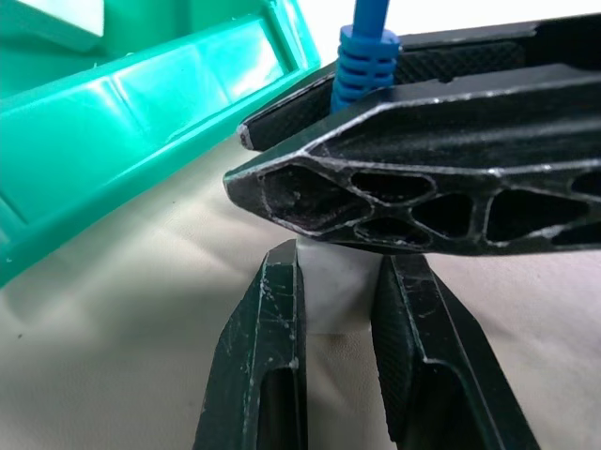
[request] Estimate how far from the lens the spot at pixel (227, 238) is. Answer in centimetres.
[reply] around 12.4 cm
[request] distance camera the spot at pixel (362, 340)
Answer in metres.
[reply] around 0.097 m
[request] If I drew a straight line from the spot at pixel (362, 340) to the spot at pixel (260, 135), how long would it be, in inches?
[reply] around 2.3 in
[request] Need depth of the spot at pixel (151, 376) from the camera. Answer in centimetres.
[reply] around 9.3 cm
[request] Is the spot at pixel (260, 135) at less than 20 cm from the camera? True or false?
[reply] true
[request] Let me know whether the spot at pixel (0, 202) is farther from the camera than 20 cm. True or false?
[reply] false
